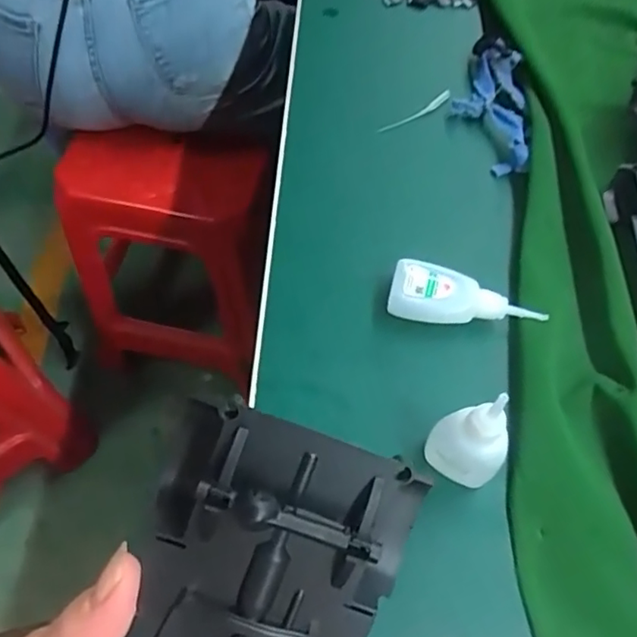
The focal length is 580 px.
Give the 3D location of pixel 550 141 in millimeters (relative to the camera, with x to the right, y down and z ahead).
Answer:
(156, -120, 390)

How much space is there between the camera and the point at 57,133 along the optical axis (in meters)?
1.100

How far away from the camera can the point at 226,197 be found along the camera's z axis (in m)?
0.755

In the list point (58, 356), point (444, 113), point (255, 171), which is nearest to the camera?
point (444, 113)

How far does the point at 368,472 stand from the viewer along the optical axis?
161mm

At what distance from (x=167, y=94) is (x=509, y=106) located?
422mm

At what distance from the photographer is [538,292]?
1.114ft

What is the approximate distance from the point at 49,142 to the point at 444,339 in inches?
41.55

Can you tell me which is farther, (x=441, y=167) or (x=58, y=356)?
(x=58, y=356)

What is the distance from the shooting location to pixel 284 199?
1.289 ft

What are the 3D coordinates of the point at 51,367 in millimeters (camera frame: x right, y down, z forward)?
(-513, 94, 1107)

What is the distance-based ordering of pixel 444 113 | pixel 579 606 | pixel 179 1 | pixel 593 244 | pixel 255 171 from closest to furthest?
pixel 579 606, pixel 593 244, pixel 444 113, pixel 179 1, pixel 255 171

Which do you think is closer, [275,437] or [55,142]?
[275,437]

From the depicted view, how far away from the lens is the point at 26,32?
0.627 m

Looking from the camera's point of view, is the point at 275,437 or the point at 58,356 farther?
the point at 58,356

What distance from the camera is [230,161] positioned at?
2.473 feet

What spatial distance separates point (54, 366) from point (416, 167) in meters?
0.905

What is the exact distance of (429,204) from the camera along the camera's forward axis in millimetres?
454

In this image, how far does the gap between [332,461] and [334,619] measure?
48 mm

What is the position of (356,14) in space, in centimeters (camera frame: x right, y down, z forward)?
(3.2, -25.9, 49.2)

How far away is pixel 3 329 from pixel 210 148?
1.687 feet

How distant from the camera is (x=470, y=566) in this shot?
28.3 cm

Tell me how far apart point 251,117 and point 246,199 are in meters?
0.102
